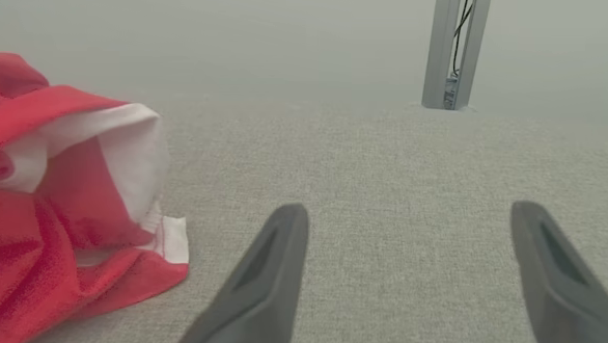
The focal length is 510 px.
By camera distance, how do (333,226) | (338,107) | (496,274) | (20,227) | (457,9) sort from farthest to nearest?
(457,9), (338,107), (333,226), (496,274), (20,227)

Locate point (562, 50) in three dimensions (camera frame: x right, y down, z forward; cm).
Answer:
(34.8, -16.4, 64.4)

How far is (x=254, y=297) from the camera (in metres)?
0.083

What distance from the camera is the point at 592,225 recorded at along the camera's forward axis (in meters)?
0.274

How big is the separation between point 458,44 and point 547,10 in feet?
0.410

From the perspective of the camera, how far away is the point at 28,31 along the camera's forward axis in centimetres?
71.3

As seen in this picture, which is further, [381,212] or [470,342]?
[381,212]

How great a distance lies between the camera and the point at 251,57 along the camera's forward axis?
2.306ft

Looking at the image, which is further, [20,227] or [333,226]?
[333,226]

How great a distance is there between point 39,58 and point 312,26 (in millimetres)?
352

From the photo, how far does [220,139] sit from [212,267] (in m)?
0.130

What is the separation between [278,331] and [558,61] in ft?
2.263

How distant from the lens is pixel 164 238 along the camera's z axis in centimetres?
25.9

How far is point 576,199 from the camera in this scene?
0.975ft

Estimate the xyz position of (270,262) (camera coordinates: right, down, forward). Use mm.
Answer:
(-5, 15, 91)

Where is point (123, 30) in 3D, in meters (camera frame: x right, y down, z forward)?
(-0.222, -0.178, 0.699)

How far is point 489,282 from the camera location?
240 mm

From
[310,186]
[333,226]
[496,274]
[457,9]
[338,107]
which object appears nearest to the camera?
[496,274]

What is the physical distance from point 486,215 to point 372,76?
0.443 m

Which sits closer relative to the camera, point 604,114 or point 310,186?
point 310,186

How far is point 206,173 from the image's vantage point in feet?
1.071

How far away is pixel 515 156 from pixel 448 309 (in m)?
0.165

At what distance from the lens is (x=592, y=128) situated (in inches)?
15.66
